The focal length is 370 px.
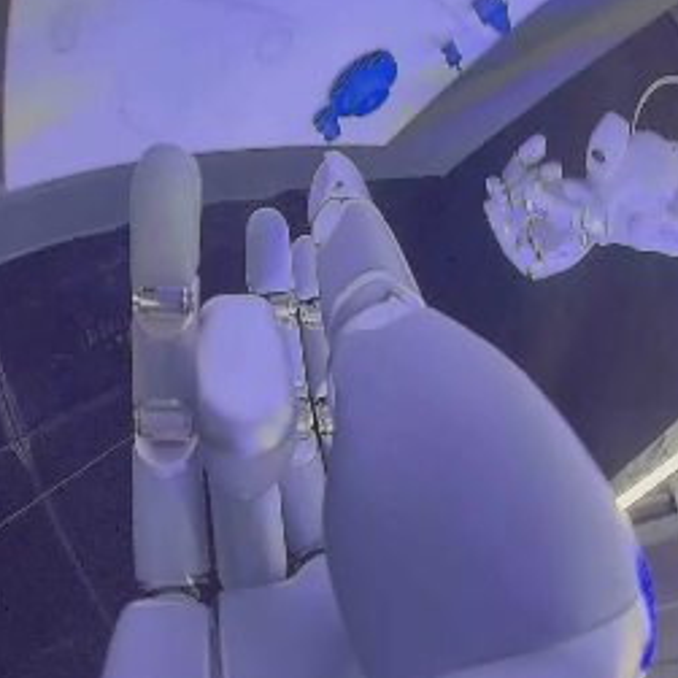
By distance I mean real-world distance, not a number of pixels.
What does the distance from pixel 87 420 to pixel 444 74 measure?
0.756 metres

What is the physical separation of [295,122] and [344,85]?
5.4cm

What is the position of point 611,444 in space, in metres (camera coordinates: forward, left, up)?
(0.983, -0.905, -0.297)

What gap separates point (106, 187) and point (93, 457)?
58.2cm

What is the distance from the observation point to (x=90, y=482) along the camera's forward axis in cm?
62.0

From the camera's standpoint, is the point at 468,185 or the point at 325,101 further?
the point at 468,185

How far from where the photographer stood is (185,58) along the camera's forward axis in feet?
0.562

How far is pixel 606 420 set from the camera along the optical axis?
3.127 feet

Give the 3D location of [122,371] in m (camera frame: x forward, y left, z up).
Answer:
(0.683, 0.440, -0.053)

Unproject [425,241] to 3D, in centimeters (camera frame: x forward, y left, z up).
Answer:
(91.7, -22.2, 20.3)

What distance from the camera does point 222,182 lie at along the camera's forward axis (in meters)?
0.314

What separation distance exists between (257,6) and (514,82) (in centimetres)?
46.9

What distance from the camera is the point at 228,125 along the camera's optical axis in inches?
9.68

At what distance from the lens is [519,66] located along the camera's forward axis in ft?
1.351

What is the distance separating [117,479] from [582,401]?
1230 millimetres

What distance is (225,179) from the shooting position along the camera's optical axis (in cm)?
31.4

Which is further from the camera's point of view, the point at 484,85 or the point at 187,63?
the point at 484,85

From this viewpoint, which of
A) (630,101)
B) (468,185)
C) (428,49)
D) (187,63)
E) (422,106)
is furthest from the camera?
(468,185)

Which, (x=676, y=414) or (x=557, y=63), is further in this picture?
(x=676, y=414)

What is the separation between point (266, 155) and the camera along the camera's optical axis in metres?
0.316

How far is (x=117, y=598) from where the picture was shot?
2.002 ft

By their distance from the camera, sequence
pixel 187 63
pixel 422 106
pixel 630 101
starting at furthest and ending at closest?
pixel 630 101, pixel 422 106, pixel 187 63

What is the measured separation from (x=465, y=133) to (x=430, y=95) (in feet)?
0.857
